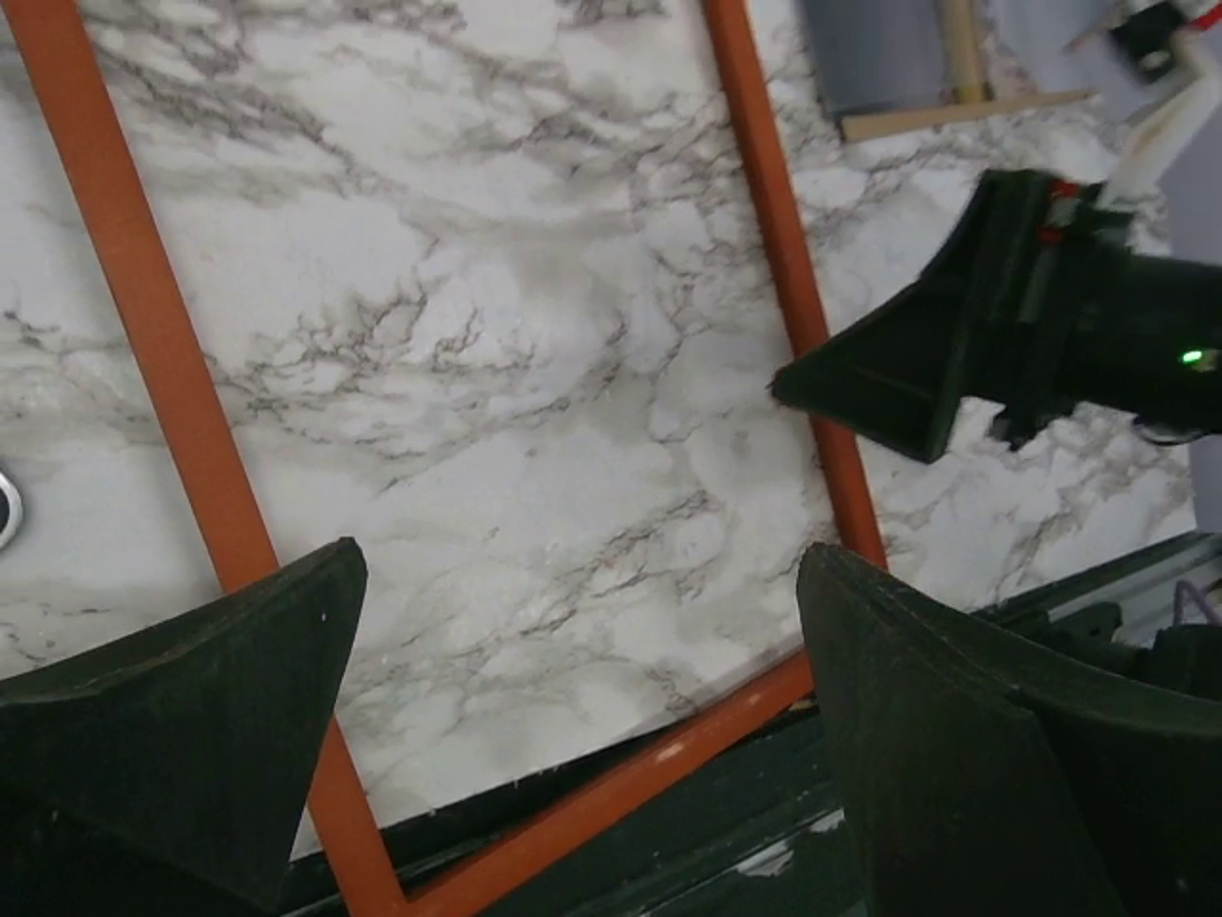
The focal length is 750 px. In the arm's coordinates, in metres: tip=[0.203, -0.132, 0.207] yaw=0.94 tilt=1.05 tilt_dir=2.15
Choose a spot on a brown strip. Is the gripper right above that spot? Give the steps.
Brown strip: pixel (48, 29)
Spot straight below the gripper: (362, 541)
Error right in the picture ≈ -0.112 m
Error up in the picture ≈ 0.177 m
Picture right, in the arm's axes = (cos(yaw), sin(yaw)) = (cos(0.94), sin(0.94)) = (0.590, 0.808)
Picture up, in the arm's axes = (-sin(yaw), cos(yaw)) = (-0.808, 0.590)
Move = error right · picture right + error up · picture up = -0.112 · (0.590, 0.808) + 0.177 · (-0.808, 0.590) = (-0.209, 0.014) m
Goal = tip + move = (0.203, -0.132) + (-0.209, 0.014) = (-0.006, -0.118) m
Length of the move = √((-0.209)² + 0.014²) = 0.209 m
Lined up (within 0.02 m)? 0.209 ≥ 0.02, so no
